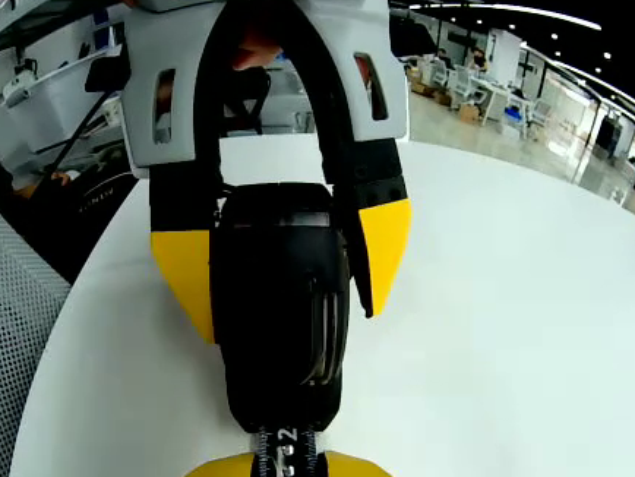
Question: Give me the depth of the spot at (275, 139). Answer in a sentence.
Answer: The camera depth at the spot at (275, 139) is 45.9 centimetres.

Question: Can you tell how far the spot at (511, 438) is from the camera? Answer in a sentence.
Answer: In camera coordinates, the spot at (511, 438) has a depth of 11.6 centimetres.

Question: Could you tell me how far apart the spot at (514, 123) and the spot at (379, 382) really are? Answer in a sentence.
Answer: The segment joining the spot at (514, 123) and the spot at (379, 382) has a length of 444.9 centimetres.

